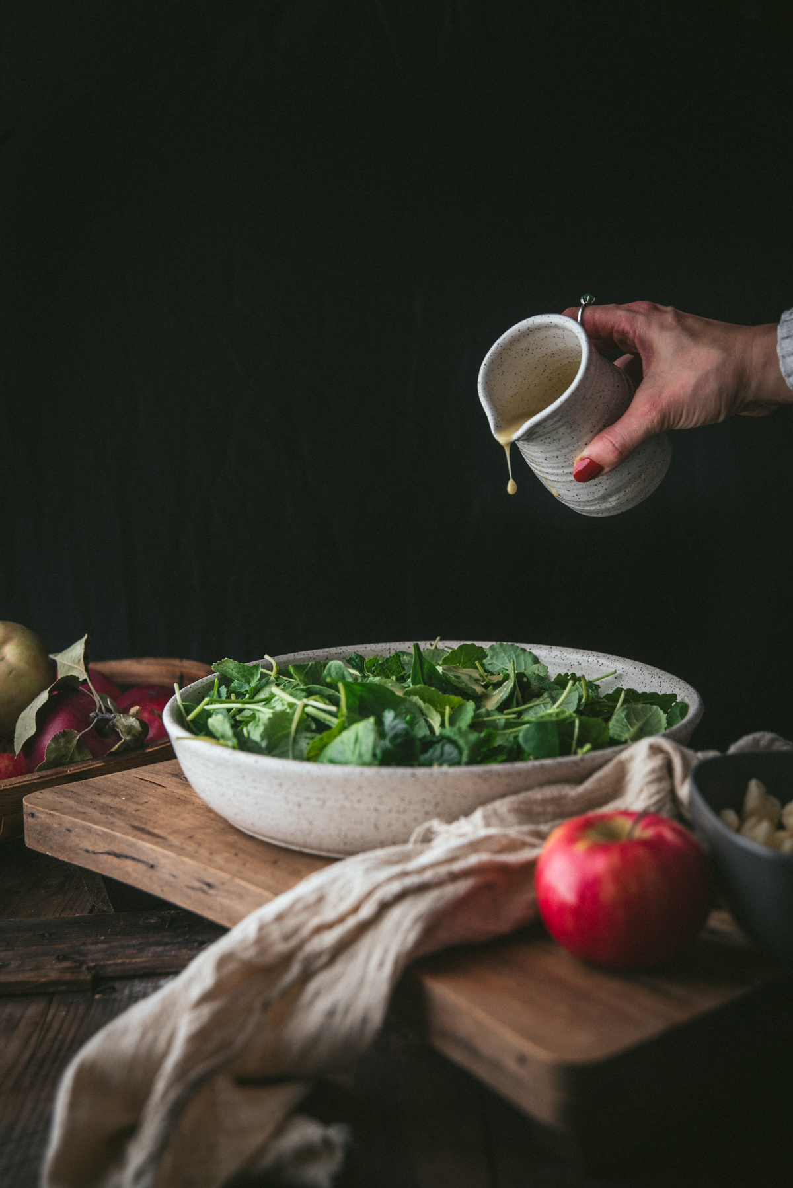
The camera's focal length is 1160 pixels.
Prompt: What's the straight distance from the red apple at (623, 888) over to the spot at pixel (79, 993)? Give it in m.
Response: 0.279

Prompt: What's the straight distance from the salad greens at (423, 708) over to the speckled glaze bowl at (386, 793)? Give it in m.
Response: 0.089

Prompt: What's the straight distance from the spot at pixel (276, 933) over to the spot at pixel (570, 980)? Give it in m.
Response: 0.118

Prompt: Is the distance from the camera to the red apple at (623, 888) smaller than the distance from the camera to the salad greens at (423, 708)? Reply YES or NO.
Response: YES

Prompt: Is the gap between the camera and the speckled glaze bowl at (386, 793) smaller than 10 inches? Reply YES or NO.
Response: NO

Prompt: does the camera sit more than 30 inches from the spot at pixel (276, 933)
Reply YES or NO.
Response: NO

